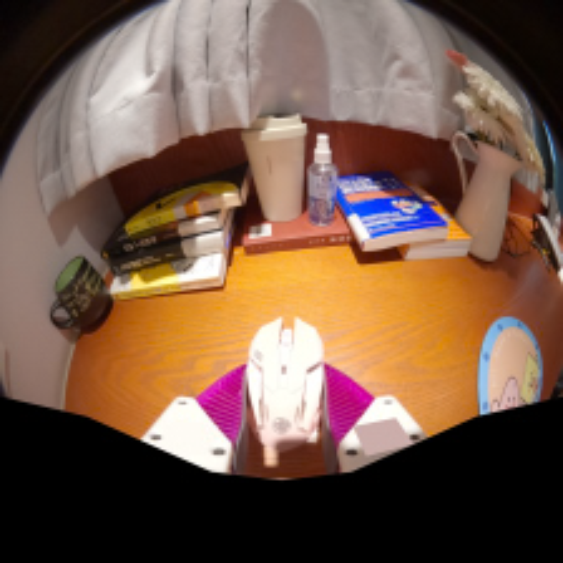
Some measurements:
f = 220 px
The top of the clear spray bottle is 14.7 cm above the table.
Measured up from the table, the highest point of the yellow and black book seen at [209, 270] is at 3.0 cm.
